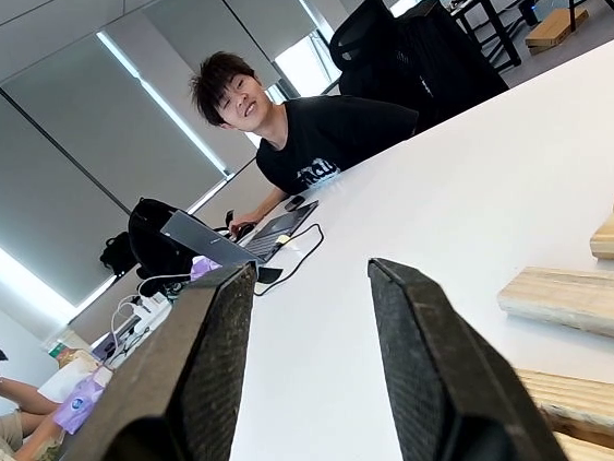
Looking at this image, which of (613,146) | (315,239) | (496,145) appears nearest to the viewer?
(613,146)

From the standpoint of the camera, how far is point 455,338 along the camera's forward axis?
0.061m

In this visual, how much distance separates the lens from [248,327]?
0.305 ft

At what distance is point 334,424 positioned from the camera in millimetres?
281

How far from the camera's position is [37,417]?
3.499ft

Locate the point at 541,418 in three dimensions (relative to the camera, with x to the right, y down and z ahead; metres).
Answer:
(0.035, 0.028, 0.049)

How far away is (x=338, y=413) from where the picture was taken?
0.940ft

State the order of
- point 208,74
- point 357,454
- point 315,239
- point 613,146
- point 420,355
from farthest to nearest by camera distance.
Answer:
point 208,74
point 315,239
point 613,146
point 357,454
point 420,355

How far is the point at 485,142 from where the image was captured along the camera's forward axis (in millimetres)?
526

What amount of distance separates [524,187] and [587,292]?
0.642ft

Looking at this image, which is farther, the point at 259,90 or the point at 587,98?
the point at 259,90

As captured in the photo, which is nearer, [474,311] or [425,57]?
[474,311]

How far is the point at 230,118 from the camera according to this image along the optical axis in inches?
39.06

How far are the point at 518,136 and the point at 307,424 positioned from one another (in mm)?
461

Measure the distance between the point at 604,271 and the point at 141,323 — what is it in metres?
1.327

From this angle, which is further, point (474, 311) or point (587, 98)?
point (587, 98)

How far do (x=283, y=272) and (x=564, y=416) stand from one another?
550 millimetres

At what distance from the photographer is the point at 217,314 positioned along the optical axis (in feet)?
0.225

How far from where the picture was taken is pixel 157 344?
2.37 inches

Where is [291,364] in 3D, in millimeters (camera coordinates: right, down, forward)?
(-19, 164, 395)

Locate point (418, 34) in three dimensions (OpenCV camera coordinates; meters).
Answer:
(0.358, -0.630, 1.108)

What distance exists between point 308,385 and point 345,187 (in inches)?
24.26

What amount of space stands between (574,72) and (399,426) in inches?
25.01
